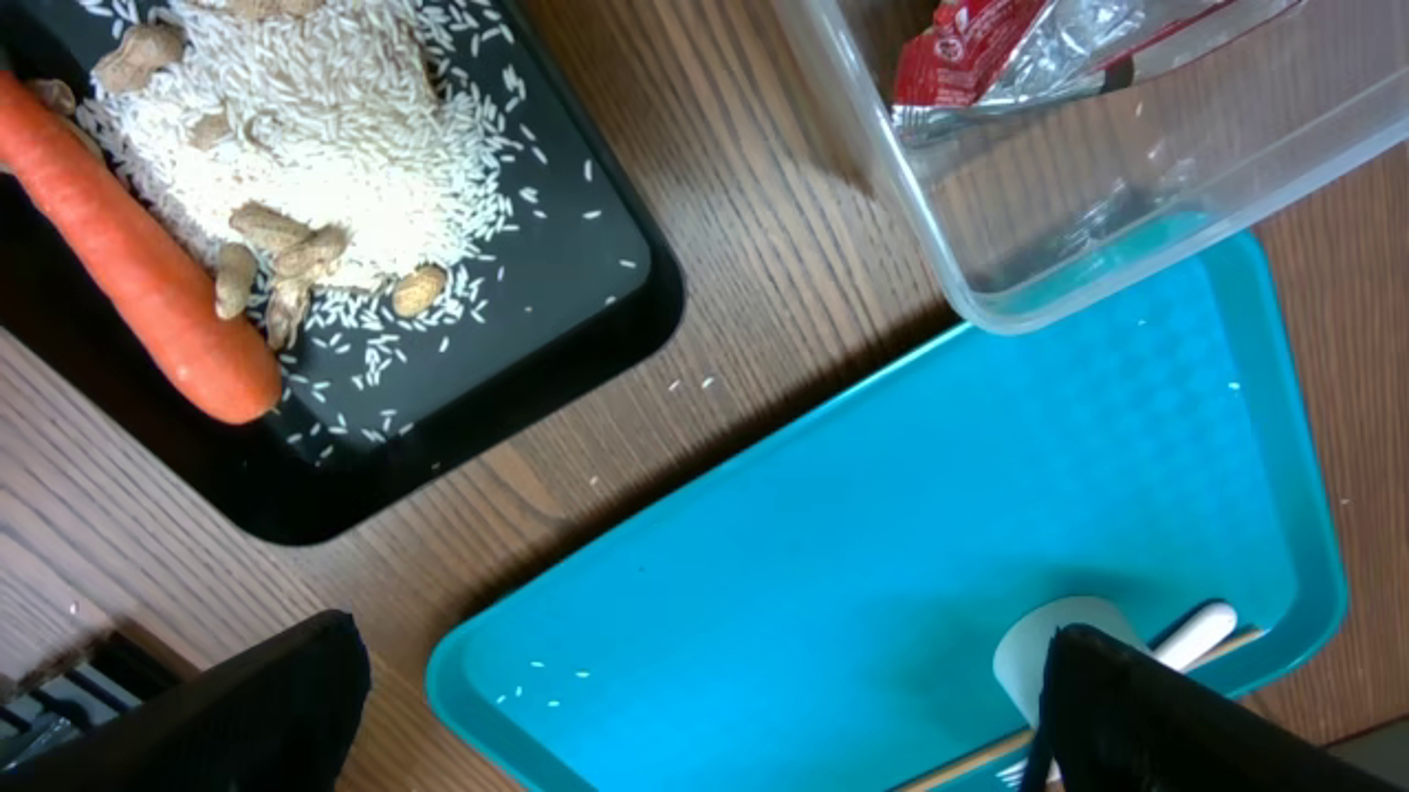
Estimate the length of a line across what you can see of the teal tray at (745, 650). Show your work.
True size ≈ 43.1 cm
Edges: (450, 725), (1311, 441)
Size in the image = sqrt((1311 - 450)^2 + (725 - 441)^2) = 907 px
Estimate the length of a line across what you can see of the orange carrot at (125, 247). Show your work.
True size ≈ 2.4 cm
Edges: (93, 276), (154, 222)
Size in the image = sqrt((154 - 93)^2 + (276 - 222)^2) = 81 px
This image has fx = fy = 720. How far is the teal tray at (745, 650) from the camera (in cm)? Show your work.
Depth = focal length * true size / size in the image = 720 * 43.1 / 907 = 34.2 cm
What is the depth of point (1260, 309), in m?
0.30
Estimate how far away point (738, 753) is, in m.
0.40
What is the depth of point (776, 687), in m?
0.38
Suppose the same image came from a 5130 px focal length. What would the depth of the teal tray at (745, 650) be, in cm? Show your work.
Depth = focal length * true size / size in the image = 5130 * 43.1 / 907 = 243.8 cm
